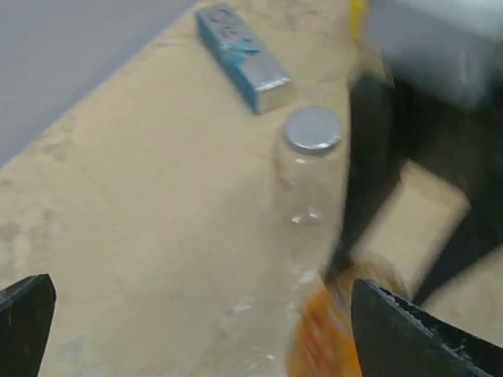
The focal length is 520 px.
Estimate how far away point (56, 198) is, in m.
0.609
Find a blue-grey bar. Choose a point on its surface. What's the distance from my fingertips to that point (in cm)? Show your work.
Where the fingertips would meet: at (199, 289), depth ≈ 14.8 cm
Blue-grey bar: at (243, 56), depth ≈ 66.1 cm
Ahead = object depth − fingertip depth = 66.1 − 14.8 = 51.3 cm
Right of the fingertips ≈ 2.9 cm
Down from the fingertips ≈ -21.6 cm
Distance = √(ahead² + right² + down²) = √(51.3² + 2.9² + (-21.6)²) = 55.7 cm
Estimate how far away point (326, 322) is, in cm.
27.9
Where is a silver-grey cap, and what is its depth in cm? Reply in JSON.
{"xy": [313, 129], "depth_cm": 47.0}
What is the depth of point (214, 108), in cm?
66.8
